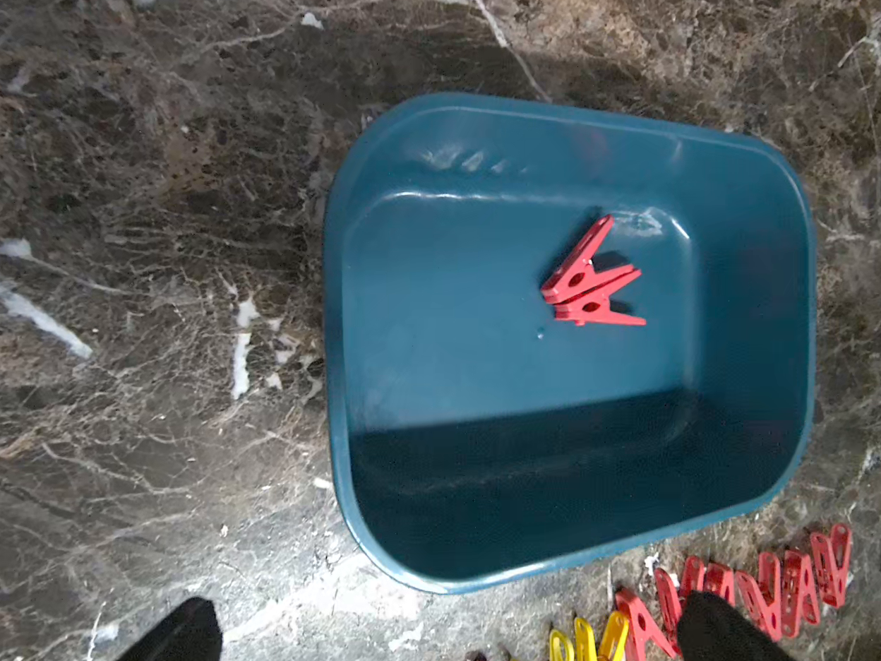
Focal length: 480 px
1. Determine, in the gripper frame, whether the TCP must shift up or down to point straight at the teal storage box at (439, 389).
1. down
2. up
1. down
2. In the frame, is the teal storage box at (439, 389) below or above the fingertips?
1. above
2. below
1. above
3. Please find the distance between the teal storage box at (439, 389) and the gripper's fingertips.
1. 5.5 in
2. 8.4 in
1. 5.5 in
